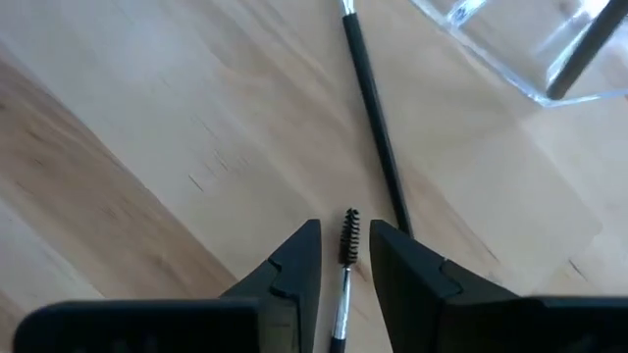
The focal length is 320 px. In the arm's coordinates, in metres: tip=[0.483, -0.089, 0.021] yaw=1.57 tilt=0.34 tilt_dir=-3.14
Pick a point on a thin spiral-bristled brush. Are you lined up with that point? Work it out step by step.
Thin spiral-bristled brush: at (349, 235)
Spot straight below the gripper: (345, 221)
Offset right in the picture ≈ 0.002 m
Offset up in the picture ≈ -0.006 m
Picture right, in the arm's axes = (cos(yaw), sin(yaw)) = (cos(1.57), sin(1.57)) = (0.001, 1.000)
Picture up, in the arm's axes = (-sin(yaw), cos(yaw)) = (-1.000, 0.001)
Move = offset right * picture right + offset up * picture up = 0.002 * (0.001, 1.000) + (-0.006) * (-1.000, 0.001) = (0.006, 0.002) m
Goal = tip + move = (0.483, -0.089) + (0.006, 0.002) = (0.489, -0.087) m
Distance to move = sqrt(0.006^2 + 0.002^2) = 0.006 m
Lined up (within 0.02 m)? 0.006 < 0.02, so yes
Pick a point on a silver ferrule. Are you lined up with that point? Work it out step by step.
Silver ferrule: at (345, 294)
Spot straight below the gripper: (345, 221)
Offset right in the picture ≈ 0.001 m
Offset up in the picture ≈ -0.031 m
Picture right, in the arm's axes = (cos(yaw), sin(yaw)) = (cos(1.57), sin(1.57)) = (0.001, 1.000)
Picture up, in the arm's axes = (-sin(yaw), cos(yaw)) = (-1.000, 0.001)
Move = offset right * picture right + offset up * picture up = 0.001 * (0.001, 1.000) + (-0.031) * (-1.000, 0.001) = (0.031, 0.001) m
Goal = tip + move = (0.483, -0.089) + (0.031, 0.001) = (0.514, -0.088) m
Distance to move = sqrt(0.031^2 + 0.001^2) = 0.031 m
Lined up (within 0.02 m)? 0.031 >= 0.02, so no
